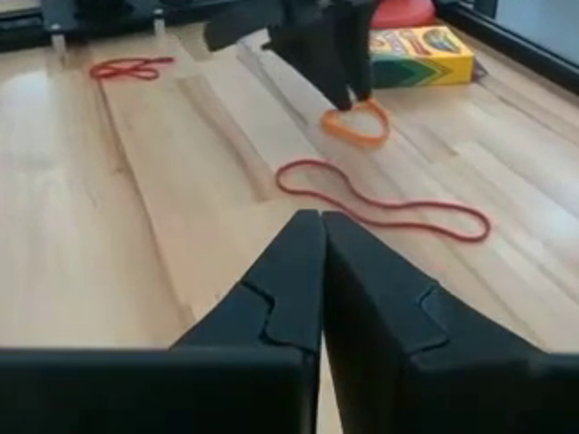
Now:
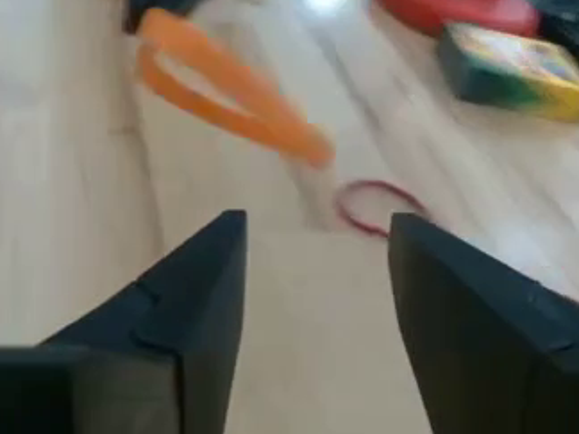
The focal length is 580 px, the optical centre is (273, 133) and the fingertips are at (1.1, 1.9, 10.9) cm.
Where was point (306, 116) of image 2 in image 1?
[248, 129]
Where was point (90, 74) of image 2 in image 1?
[88, 139]
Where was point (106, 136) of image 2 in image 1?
[107, 177]
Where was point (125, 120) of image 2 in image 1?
[118, 163]
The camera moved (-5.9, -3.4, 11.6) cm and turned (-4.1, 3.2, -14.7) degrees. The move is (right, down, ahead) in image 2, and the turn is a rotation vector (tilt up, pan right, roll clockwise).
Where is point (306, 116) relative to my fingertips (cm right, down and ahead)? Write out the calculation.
Match in image 1: (248, 129)
Lens distortion: small
With the camera's turn undone = (248, 129) rotated by (4.1, -3.2, 14.7) degrees = (223, 77)
Parallax in x = 223 - 306 = -83 px
Pixels from centre = 223 - 273 = -50 px
Depth = (focal length * move right - pixels from centre * move ahead) / parallax = (580 * (-5.9) - (-50) * 11.6) / (-83) = (-3422 - (-580)) / (-83) = -2842 / (-83) = 34.2 cm
Right of the camera = (x - centre x) * depth / focal length = (306 - 273) * 34.2 / 580 = 1.9 cm
Down from the camera = (y - centre y) * depth / focal length = (116 - 133) * 34.2 / 580 = -1.0 cm
From the fingertips = (right, down, depth) - fingertips = (1.9, -1.0, 34.2) - (1.1, 1.9, 10.9) = (0.8, -2.9, 23.3) cm
Between the fingers? no
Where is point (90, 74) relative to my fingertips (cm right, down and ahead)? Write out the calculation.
Match in image 1: (88, 139)
Lens distortion: small
With the camera's turn undone = (88, 139) rotated by (4.1, -3.2, 14.7) degrees = (61, 45)
Parallax in x = 61 - 90 = -29 px
Pixels from centre = 61 - 273 = -212 px
Depth = (focal length * move right - pixels from centre * move ahead) / parallax = (580 * (-5.9) - (-212) * 11.6) / (-29) = (-3422 - (-2459.2)) / (-29) = -962.8 / (-29) = 33.2 cm
Right of the camera = (x - centre x) * depth / focal length = (90 - 273) * 33.2 / 580 = -10.5 cm
Down from the camera = (y - centre y) * depth / focal length = (74 - 133) * 33.2 / 580 = -3.4 cm
From the fingertips = (right, down, depth) - fingertips = (-10.5, -3.4, 33.2) - (1.1, 1.9, 10.9) = (-11.6, -5.3, 22.3) cm
Between the fingers? no
